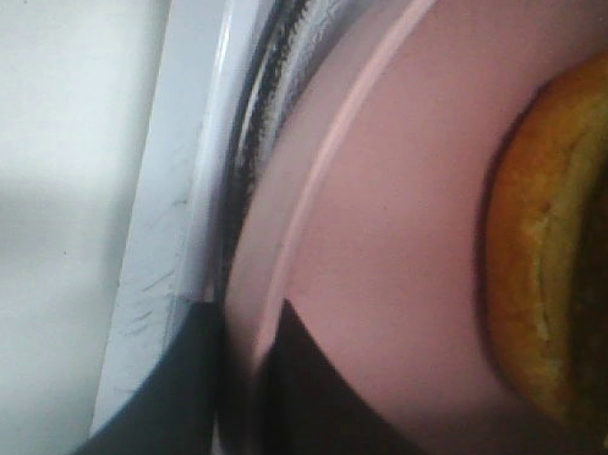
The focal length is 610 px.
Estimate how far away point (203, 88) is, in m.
0.130
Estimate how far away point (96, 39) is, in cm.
16.1
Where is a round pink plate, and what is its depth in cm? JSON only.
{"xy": [392, 220], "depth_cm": 15.1}
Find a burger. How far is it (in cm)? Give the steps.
Location: (563, 258)
Opposite edges: (552, 82), (552, 417)
Apparent span = 417 - 82 = 335 px
Actual span ≈ 8.5 cm
Distance = focal length × actual span / apparent span = 610 × 8.5 / 335 = 15.5 cm
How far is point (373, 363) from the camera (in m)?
0.153
